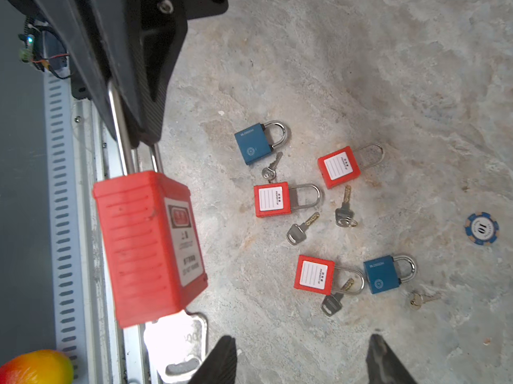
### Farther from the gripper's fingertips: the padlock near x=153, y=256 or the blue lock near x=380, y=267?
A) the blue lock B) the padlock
A

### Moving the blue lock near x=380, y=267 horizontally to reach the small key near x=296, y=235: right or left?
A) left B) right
A

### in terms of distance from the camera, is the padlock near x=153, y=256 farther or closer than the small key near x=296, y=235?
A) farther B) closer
B

